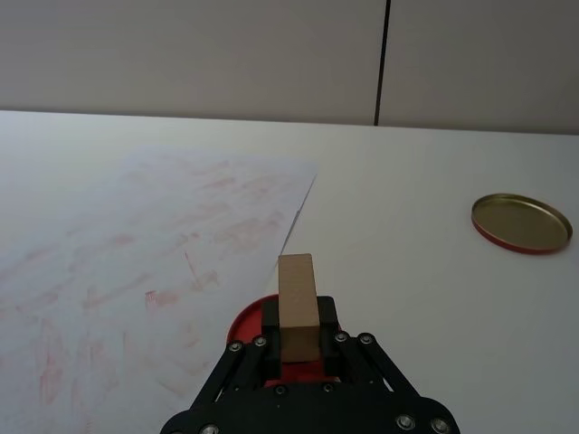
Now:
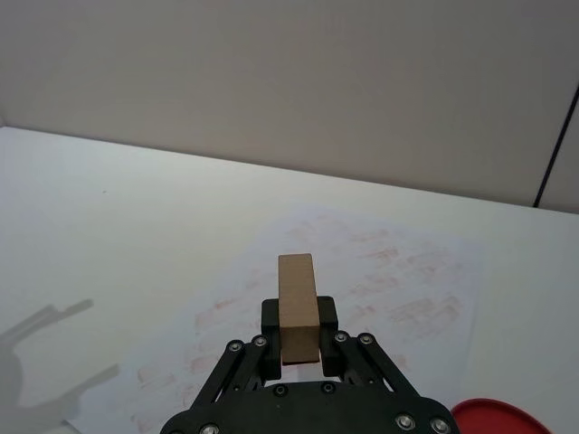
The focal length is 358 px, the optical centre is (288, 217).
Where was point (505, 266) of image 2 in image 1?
[333, 179]
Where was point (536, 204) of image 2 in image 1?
[376, 122]
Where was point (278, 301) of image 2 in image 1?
on the gripper
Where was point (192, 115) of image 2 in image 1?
[21, 63]
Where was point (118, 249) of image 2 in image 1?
out of view
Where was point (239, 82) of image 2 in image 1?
[62, 19]
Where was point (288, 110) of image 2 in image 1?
[124, 48]
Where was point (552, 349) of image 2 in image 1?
[355, 243]
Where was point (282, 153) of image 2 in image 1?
[131, 98]
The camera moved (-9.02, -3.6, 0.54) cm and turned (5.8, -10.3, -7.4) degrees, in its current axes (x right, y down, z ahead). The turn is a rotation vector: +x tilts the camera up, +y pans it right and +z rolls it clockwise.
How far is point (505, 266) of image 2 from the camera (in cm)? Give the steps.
In image 1: (333, 179)
Lens distortion: small
Without the rotation = (333, 179) rotated by (-5.8, 10.3, 7.4) degrees = (403, 225)
Disparity in x = 403 - 505 = -102 px
Pixels from centre = 403 - 288 = 115 px
Depth = (focal length * move right - pixels from centre * move ahead) / disparity = (358 * (-9.02) - 115 * 0.54) / (-102) = (-3229.16 - 62.1) / (-102) = -3291.26 / (-102) = 32.3 cm
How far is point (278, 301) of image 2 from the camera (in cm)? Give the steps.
In image 1: it moves with the camera, so can't triangulate
Estimated depth ≈ 16.8 cm
